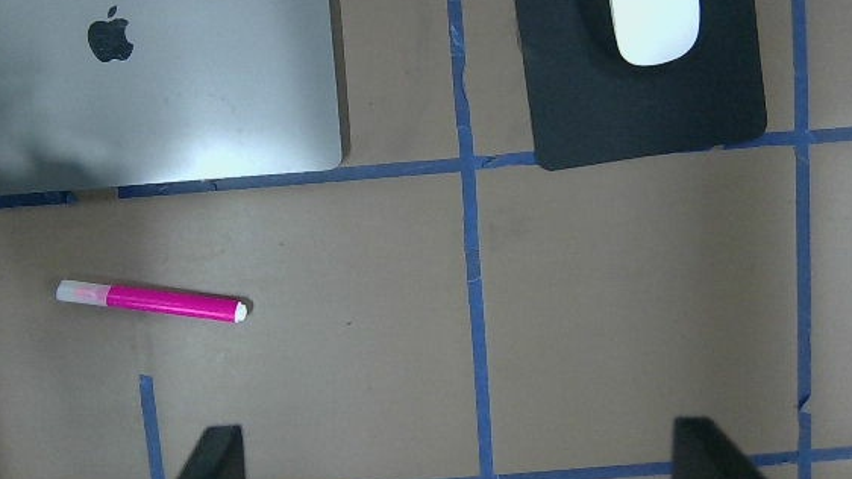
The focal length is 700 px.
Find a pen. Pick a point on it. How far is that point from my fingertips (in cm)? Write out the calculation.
Where the fingertips would meet: at (455, 442), depth ~ 16.0 cm
Pen: at (103, 296), depth ~ 50.5 cm
Ahead = object depth - fingertip depth = 50.5 - 16.0 = 34.5 cm
Right of the fingertips ~ -23.0 cm
Down from the fingertips ~ 2.5 cm
Distance = sqrt(ahead**2 + right**2 + down**2) = sqrt(34.5**2 + (-23.0)**2 + 2.5**2) = 41.5 cm
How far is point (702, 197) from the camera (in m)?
0.505
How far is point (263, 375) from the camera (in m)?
0.517
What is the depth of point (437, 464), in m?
0.525
